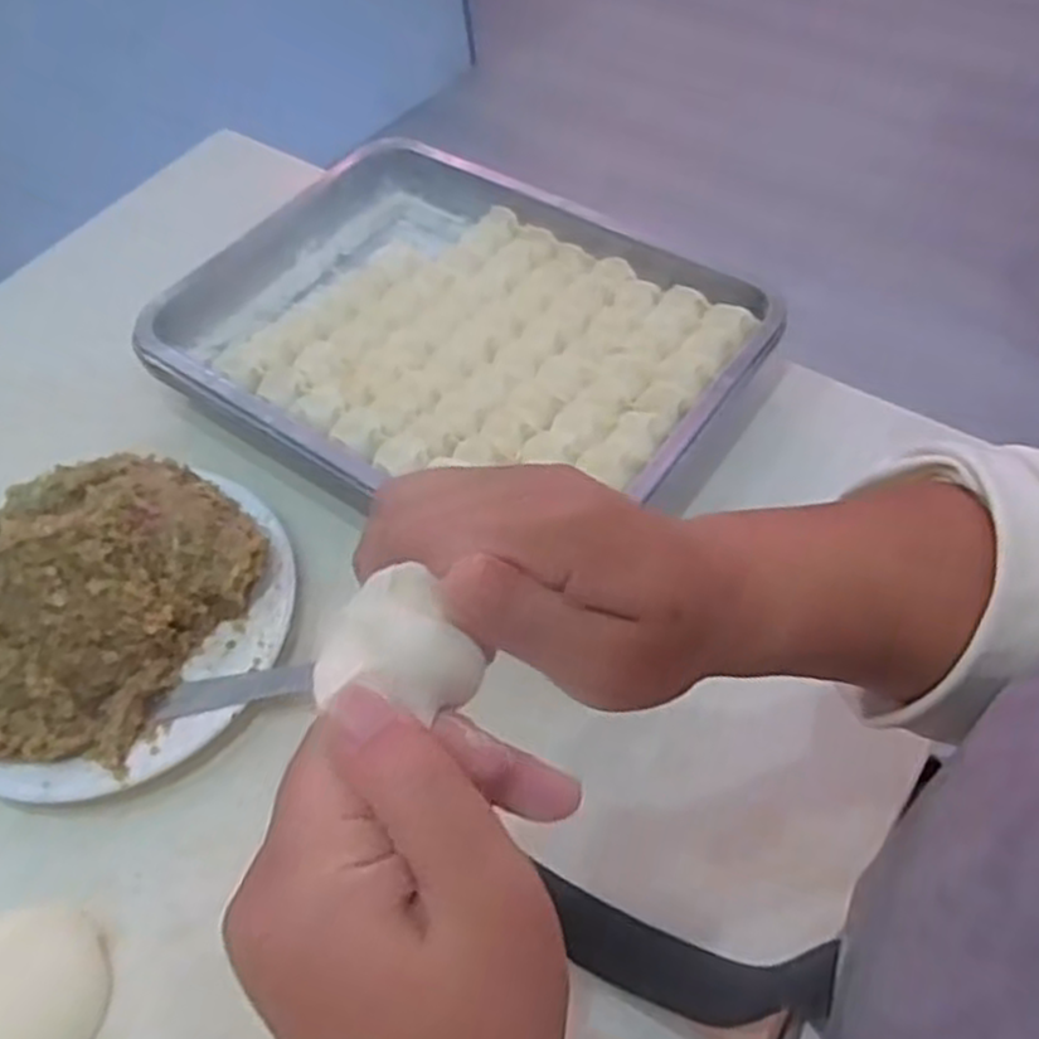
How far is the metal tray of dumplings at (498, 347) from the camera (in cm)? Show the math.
Opposite edges: (205, 260), (709, 475)
Real size: about 38.5 cm
Apparent size = sqrt((709 - 205)^2 + (475 - 260)^2) = 548 px
Focal length: about 940 px
Depth = focal length * real size / apparent size = 940 * 38.5 / 548 = 66.0 cm
